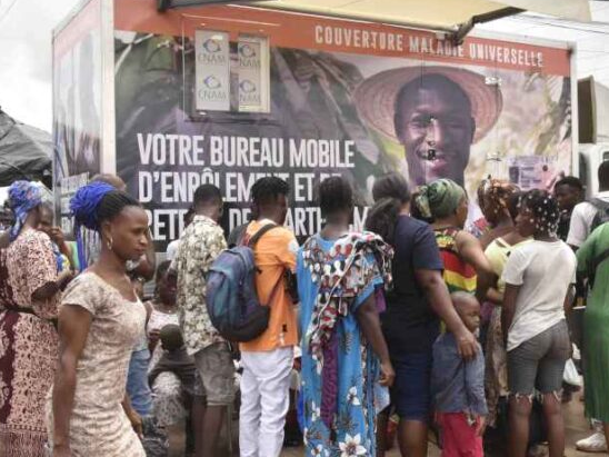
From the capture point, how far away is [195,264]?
4.98m

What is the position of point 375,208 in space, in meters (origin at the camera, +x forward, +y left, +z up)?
(4.21, -0.37, 0.10)

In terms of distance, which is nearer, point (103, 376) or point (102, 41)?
point (103, 376)

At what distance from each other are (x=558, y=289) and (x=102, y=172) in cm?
299

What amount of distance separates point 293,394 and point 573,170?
347cm

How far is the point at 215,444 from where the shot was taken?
5047 mm

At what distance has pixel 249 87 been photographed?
5944mm

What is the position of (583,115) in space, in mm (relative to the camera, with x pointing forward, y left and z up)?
(8208, -2913, 1183)

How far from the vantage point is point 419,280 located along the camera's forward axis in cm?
410

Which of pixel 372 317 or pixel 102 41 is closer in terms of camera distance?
pixel 372 317

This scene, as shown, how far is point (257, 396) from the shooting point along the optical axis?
15.7 feet

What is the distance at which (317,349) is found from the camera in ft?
13.6

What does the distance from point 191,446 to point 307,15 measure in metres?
3.22

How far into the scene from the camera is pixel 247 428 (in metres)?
4.79

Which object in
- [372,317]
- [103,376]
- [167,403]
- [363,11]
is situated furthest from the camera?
[363,11]

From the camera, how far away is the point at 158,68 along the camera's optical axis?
5.66m

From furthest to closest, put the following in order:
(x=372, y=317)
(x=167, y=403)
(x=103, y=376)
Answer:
(x=167, y=403), (x=372, y=317), (x=103, y=376)

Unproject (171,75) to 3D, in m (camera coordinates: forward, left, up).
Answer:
(5.71, 0.90, 1.06)

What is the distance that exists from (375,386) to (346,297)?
0.54m

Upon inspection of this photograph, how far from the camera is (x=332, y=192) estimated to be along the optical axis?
4226 mm

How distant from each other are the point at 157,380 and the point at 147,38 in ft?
7.50

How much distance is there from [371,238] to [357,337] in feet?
1.69

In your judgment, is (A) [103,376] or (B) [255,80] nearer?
(A) [103,376]
